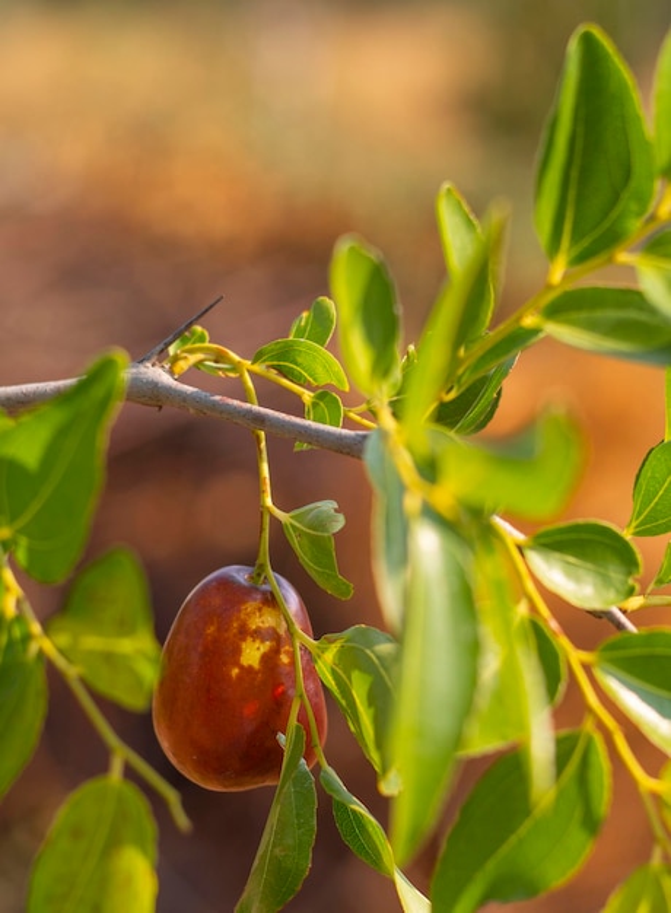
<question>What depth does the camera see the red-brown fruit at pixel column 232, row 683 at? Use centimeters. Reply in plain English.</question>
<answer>In this image, the depth of the red-brown fruit at pixel column 232, row 683 is roughly 25.2 centimeters.</answer>
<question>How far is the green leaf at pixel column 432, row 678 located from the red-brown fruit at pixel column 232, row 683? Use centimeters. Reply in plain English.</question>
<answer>The direct distance between the green leaf at pixel column 432, row 678 and the red-brown fruit at pixel column 232, row 683 works out to 8.4 centimeters.</answer>
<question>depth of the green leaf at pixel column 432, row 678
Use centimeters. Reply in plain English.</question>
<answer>In this image, the depth of the green leaf at pixel column 432, row 678 is roughly 17.2 centimeters.</answer>
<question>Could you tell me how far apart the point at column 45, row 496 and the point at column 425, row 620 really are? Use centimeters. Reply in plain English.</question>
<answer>The estimated distance from the point at column 425, row 620 to the point at column 45, row 496 is 4.9 centimeters.</answer>
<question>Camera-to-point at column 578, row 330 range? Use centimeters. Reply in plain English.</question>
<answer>Relative to the camera, the point at column 578, row 330 sits at a depth of 20.3 centimeters.</answer>
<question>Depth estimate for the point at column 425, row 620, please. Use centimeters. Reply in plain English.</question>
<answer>The camera depth at the point at column 425, row 620 is 17.5 centimeters.</answer>
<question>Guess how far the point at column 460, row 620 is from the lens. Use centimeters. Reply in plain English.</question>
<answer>The camera's distance to the point at column 460, row 620 comes out to 17.6 centimeters.</answer>
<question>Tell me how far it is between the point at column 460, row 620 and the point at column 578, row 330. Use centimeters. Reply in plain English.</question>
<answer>Straight-line distance, the point at column 460, row 620 to the point at column 578, row 330: 4.4 centimeters.</answer>
